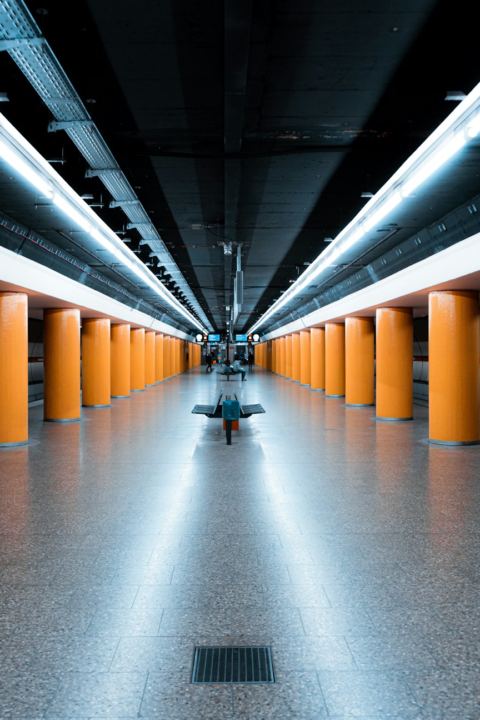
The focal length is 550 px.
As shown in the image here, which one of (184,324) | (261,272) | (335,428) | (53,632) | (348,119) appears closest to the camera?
(53,632)

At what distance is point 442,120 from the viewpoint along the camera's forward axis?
6.04m

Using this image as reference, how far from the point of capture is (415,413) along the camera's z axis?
47.2 ft

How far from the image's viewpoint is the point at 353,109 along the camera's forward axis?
586 centimetres

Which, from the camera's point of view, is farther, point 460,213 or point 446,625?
point 460,213

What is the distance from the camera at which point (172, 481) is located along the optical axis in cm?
661

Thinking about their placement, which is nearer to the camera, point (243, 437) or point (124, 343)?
point (243, 437)

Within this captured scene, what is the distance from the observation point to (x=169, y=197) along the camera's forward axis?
29.7 ft

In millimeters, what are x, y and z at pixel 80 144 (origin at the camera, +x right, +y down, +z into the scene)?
(-1846, -2494, 6262)

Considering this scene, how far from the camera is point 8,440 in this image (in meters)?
9.30

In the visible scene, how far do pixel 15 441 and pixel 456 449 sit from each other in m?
7.35

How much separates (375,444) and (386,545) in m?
5.12

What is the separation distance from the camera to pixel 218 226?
11.2 m

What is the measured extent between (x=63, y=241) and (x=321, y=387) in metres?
13.3

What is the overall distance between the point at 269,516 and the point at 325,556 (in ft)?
3.58

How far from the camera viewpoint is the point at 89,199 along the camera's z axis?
896cm

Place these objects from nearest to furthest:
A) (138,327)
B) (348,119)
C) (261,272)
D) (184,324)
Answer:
(348,119) → (261,272) → (138,327) → (184,324)

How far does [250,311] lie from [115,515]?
30662mm

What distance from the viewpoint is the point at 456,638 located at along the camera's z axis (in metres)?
2.94

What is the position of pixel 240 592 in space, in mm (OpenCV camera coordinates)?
(1, 1459, 3486)

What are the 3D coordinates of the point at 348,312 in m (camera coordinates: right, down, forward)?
(3.05, -1.35, 15.41)

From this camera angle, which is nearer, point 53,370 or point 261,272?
point 53,370

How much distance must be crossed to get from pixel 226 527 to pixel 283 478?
2.09m
